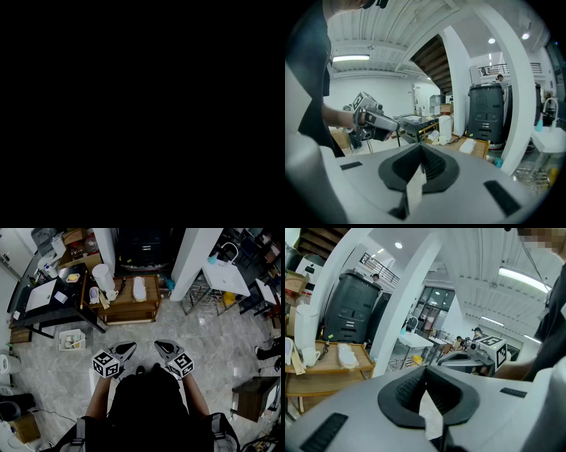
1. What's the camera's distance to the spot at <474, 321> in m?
Approximately 5.01 metres.
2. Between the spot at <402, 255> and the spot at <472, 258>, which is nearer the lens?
The spot at <472, 258>.
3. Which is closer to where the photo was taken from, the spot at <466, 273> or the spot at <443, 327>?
The spot at <466, 273>.
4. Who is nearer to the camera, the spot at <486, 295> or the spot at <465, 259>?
The spot at <465, 259>.
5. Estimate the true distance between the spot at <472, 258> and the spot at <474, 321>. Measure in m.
Approximately 4.46 metres.
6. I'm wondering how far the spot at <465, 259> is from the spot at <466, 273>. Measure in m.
Approximately 0.50 metres.
